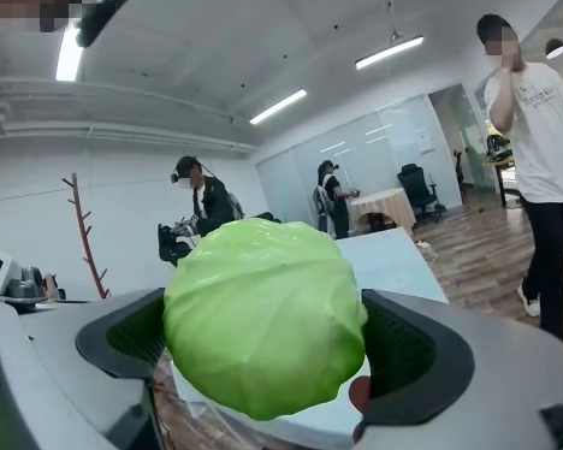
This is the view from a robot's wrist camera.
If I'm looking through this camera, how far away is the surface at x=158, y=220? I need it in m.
2.324 metres
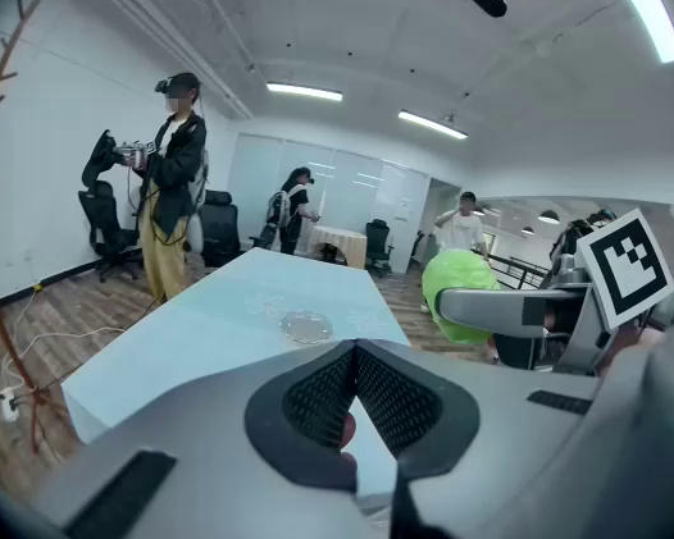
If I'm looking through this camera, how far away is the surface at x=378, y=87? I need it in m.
2.468 metres
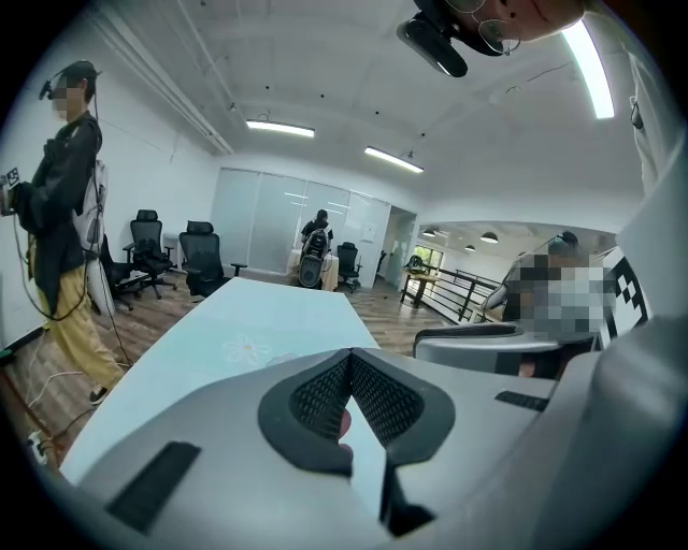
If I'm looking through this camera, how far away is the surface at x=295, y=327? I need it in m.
0.635 metres
